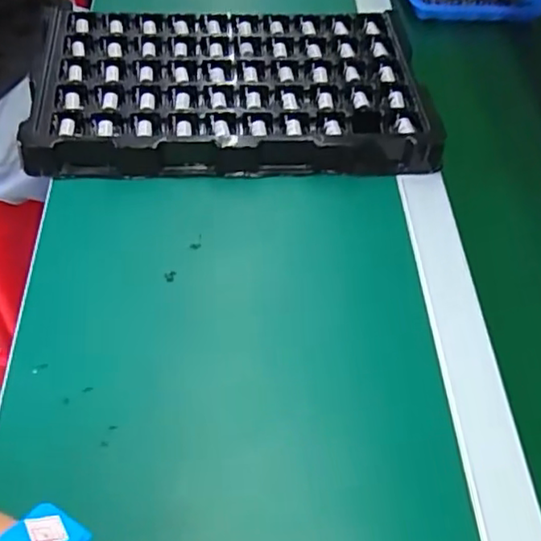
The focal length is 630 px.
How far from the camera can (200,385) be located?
0.433m

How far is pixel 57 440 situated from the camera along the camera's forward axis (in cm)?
39.6

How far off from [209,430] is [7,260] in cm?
54.3

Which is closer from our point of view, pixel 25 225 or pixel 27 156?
pixel 27 156

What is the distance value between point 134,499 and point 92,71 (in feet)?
1.249

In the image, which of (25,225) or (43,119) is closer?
(43,119)

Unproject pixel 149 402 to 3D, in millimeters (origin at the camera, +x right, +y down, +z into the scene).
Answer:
(-80, 87, 419)

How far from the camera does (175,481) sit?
0.390 m

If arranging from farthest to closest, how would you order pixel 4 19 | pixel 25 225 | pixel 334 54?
pixel 25 225
pixel 4 19
pixel 334 54

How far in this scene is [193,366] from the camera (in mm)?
441

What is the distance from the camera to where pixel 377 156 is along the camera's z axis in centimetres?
54.7

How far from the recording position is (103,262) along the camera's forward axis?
0.481 metres

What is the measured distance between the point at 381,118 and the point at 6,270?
562mm

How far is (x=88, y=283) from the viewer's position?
470mm

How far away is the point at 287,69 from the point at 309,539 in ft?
1.346

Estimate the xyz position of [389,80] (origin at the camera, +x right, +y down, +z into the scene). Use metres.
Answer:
(0.111, -0.178, 0.591)

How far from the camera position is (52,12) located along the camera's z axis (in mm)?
592

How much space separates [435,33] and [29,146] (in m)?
0.495

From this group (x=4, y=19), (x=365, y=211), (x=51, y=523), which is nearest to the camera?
(x=51, y=523)

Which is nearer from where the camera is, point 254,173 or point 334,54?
point 254,173

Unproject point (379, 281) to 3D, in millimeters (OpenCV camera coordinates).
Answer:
(85, 8, 500)

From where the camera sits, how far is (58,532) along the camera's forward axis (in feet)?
0.894

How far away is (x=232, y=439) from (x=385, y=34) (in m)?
0.436
